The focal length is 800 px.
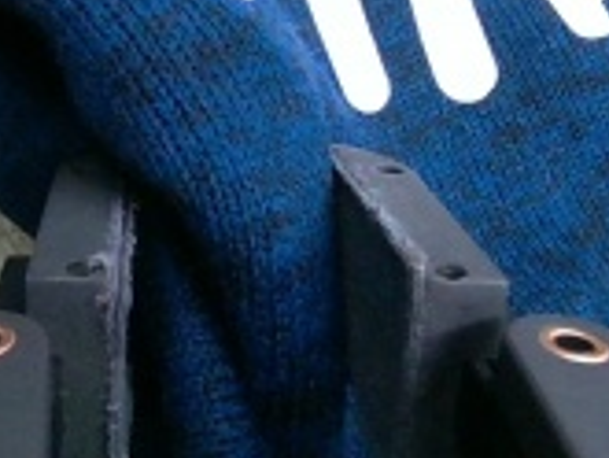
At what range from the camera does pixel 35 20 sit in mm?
89

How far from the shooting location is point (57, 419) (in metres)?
0.065

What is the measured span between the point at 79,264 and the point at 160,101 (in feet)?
0.069

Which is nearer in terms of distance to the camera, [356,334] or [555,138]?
[356,334]

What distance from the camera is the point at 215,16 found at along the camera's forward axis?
0.091 metres

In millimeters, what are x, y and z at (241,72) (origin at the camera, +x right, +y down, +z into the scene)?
(-7, -18, 91)

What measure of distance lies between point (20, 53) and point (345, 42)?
0.175ft

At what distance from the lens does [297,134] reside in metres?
0.094

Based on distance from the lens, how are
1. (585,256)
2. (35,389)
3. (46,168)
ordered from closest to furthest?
(35,389) → (46,168) → (585,256)

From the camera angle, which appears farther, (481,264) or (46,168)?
(46,168)

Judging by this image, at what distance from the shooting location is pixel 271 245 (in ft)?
0.298

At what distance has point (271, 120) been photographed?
0.092 m

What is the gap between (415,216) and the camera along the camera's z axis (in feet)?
0.286

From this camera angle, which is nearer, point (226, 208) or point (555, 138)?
point (226, 208)

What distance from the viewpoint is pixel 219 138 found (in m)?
0.088

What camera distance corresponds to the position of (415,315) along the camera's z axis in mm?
77

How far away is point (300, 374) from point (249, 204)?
20mm

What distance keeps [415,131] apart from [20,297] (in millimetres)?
78

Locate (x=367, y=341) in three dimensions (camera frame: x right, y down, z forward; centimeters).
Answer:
(0.6, 1.2, 8.9)

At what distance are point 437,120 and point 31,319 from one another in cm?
8.8

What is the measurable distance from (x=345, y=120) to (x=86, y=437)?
6.2 centimetres

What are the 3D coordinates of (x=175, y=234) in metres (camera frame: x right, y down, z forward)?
(-0.015, 0.001, 0.092)

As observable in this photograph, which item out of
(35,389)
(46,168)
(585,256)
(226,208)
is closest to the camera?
(35,389)
